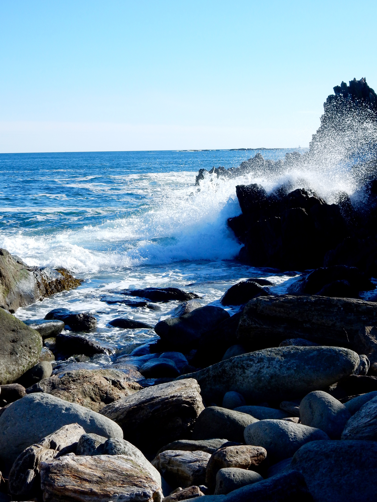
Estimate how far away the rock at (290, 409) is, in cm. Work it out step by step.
Endpoints: (279, 404), (299, 414)
Actual size: about 19.9 cm
Size in the image = sqrt((299 - 279)^2 + (414 - 404)^2) = 22 px
Focal length: about 1030 px
Distance from the camera = focal length * actual size / size in the image = 1030 * 19.9 / 22 = 931.7 cm
